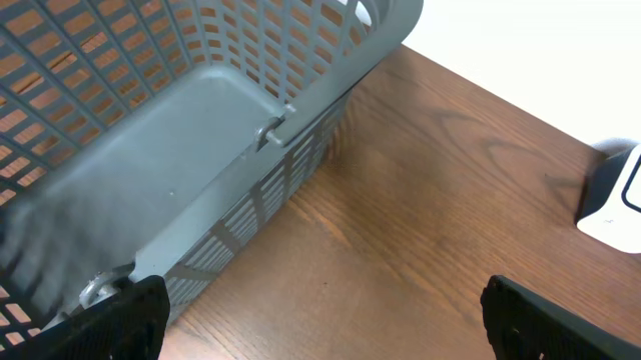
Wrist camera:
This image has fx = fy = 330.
The forward offset of the grey basket @ (174, 99) from the gripper's fingertips along the approach axis is 0.383 m.
Relative to the end effector, the grey basket @ (174, 99) falls on the left.
